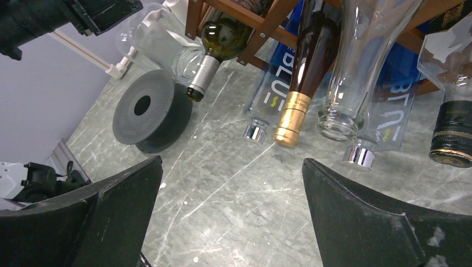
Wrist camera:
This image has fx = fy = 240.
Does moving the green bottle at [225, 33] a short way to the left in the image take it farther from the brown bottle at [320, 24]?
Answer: yes
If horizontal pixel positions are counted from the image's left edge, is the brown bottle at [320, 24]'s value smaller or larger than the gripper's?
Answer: larger
